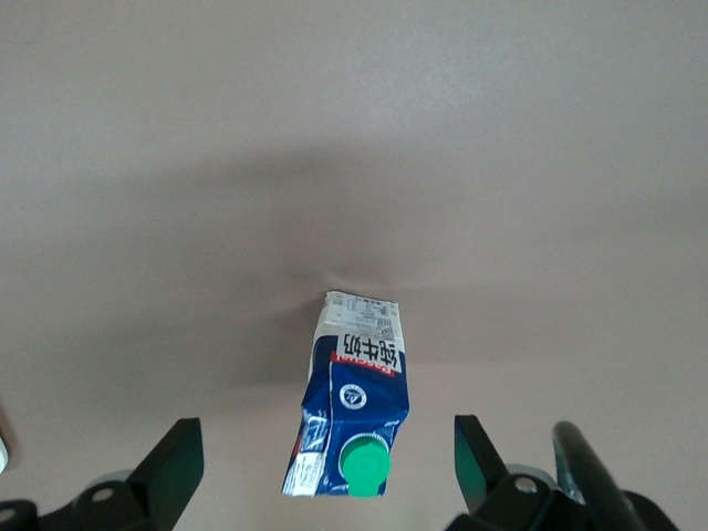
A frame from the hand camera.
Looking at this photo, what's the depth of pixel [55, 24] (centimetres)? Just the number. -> 36.7
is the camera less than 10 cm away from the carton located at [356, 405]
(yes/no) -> No.
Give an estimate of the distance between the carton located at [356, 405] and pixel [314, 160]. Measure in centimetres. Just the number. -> 23.3
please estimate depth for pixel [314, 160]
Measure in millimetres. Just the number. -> 404
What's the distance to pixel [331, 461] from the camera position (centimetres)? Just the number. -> 27.0
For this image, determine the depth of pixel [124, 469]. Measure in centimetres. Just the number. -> 52.6
